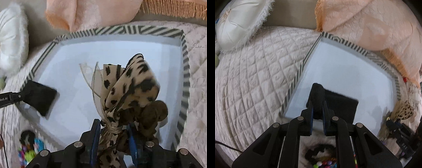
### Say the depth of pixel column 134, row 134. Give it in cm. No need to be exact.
9 centimeters

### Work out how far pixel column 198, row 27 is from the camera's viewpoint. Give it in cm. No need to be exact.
18 centimeters

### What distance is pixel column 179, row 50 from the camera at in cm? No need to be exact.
16 centimeters

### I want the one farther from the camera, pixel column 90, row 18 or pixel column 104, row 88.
pixel column 90, row 18

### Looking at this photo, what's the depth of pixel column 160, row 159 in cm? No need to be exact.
5 centimeters

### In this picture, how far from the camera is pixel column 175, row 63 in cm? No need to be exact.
15 centimeters

